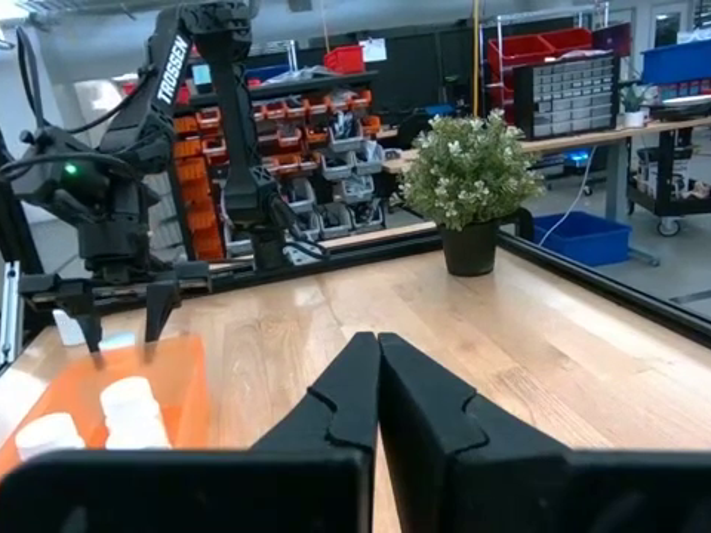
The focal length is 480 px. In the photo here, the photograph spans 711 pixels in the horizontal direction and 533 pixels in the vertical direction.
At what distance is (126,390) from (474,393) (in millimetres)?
361

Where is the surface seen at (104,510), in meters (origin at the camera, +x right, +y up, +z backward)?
(-0.019, -0.018, -0.035)

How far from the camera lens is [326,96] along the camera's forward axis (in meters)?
2.540

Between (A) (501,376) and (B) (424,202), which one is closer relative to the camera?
(A) (501,376)

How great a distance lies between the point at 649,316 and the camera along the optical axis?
55.1 centimetres

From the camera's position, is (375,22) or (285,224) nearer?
(285,224)

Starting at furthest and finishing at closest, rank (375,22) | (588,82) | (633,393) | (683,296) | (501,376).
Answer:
1. (375,22)
2. (588,82)
3. (683,296)
4. (501,376)
5. (633,393)

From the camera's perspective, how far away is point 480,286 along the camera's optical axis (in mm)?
687

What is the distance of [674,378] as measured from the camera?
439 mm

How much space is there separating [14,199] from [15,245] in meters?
0.068

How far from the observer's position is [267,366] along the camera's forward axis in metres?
0.531

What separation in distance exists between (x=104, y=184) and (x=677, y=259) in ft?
11.895

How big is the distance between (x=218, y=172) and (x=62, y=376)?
2686 mm

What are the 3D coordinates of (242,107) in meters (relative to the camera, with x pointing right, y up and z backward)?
(-0.165, 0.230, -0.686)

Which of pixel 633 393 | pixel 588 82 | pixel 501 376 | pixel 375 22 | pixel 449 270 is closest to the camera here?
pixel 633 393

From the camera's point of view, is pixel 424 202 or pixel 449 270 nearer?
pixel 424 202

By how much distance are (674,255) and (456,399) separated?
12.724 feet

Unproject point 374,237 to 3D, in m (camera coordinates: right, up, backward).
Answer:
(0.034, 0.055, -0.921)

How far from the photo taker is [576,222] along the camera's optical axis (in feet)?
11.281

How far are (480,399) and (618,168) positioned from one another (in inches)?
156.17

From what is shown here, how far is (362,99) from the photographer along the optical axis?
2.558 m

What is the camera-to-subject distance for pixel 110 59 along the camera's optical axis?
464.7 cm

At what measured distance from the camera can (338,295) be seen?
714 millimetres
